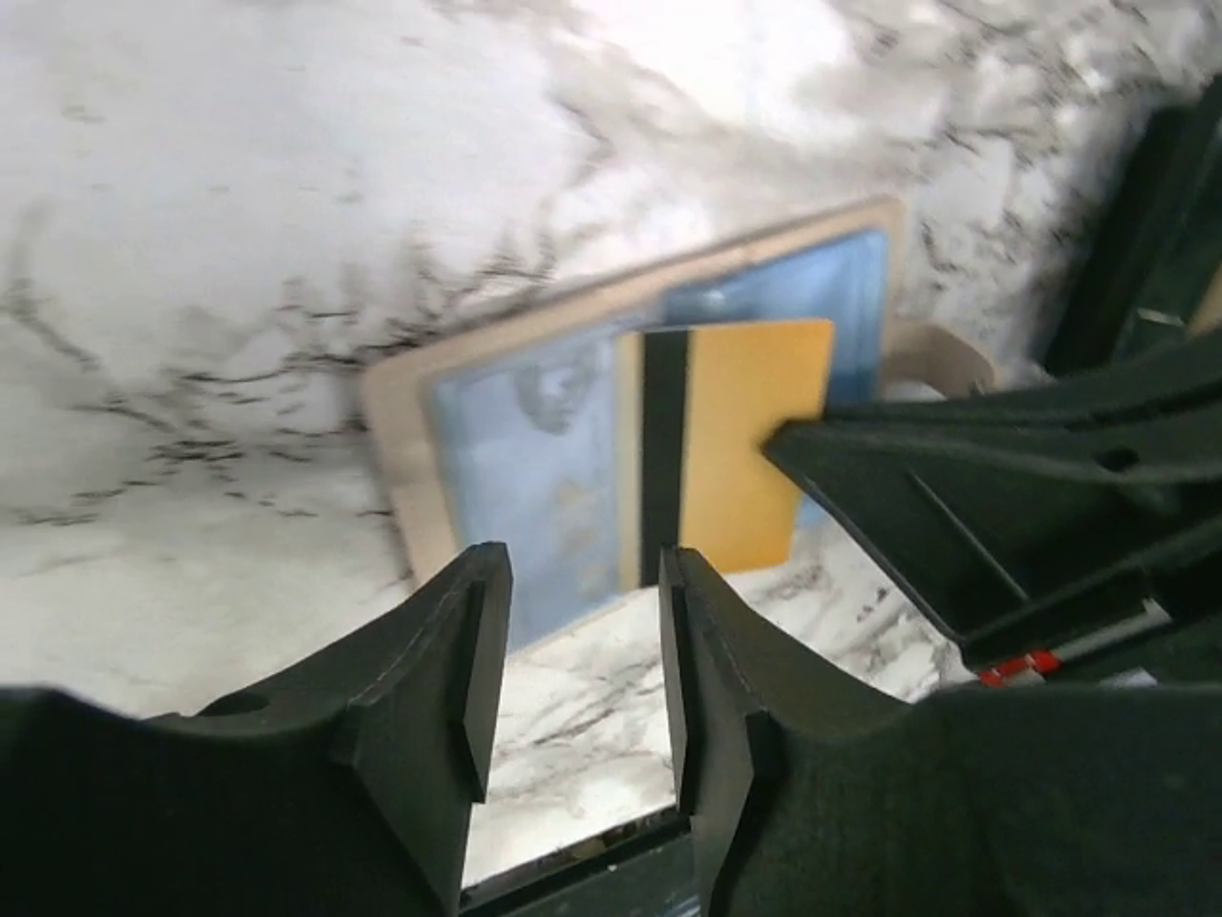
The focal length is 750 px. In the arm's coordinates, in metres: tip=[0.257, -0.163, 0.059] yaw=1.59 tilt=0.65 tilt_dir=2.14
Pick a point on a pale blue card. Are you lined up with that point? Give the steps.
Pale blue card: pixel (527, 415)
Spot straight below the gripper: (496, 472)
Error right in the picture ≈ 0.008 m
Error up in the picture ≈ 0.013 m
Picture right, in the arm's axes = (cos(yaw), sin(yaw)) = (cos(1.59), sin(1.59)) = (-0.019, 1.000)
Picture up, in the arm's axes = (-sin(yaw), cos(yaw)) = (-1.000, -0.019)
Move = error right × picture right + error up × picture up = 0.008 × (-0.019, 1.000) + 0.013 × (-1.000, -0.019) = (-0.013, 0.008) m
Target = tip + move = (0.257, -0.163) + (-0.013, 0.008) = (0.244, -0.155) m
Distance to move = √((-0.013)² + 0.008²) = 0.015 m
Lined up (within 0.02 m)? 0.015 < 0.02, so yes
